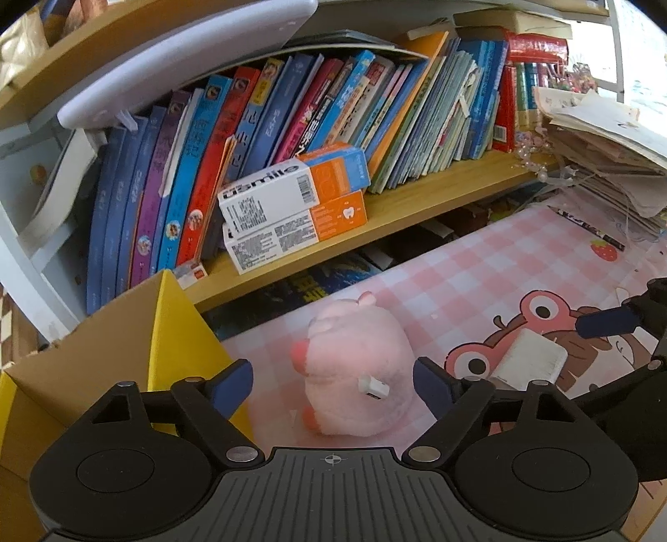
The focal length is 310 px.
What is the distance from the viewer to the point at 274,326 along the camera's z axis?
0.974ft

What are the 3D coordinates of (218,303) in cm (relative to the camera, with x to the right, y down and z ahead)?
(-11.7, 1.6, 29.9)

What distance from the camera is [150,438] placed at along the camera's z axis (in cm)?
5.9

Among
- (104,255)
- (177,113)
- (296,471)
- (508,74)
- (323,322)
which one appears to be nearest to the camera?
(296,471)

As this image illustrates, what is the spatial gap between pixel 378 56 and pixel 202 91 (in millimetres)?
203

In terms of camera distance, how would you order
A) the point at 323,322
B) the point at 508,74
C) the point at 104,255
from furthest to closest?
the point at 508,74 > the point at 104,255 > the point at 323,322

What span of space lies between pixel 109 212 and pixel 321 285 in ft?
0.938

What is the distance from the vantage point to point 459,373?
214 millimetres

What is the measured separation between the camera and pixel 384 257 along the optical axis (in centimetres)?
45.2

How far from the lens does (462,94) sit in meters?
0.329

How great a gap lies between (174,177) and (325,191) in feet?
0.518

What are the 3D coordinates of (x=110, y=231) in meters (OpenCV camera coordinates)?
(-0.248, -0.063, 0.276)

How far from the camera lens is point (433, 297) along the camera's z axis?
277 millimetres

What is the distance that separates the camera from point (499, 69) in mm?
311

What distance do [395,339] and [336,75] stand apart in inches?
10.56

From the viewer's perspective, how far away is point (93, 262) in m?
0.284

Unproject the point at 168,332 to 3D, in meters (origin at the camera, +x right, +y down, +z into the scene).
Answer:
(-0.094, 0.026, 0.157)

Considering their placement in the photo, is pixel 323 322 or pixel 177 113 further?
pixel 177 113

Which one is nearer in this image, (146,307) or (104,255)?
(146,307)

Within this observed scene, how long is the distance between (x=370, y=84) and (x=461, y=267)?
0.734 ft

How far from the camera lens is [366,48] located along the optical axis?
0.863 feet

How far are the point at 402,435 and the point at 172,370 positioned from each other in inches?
5.89

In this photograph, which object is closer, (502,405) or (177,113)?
(502,405)
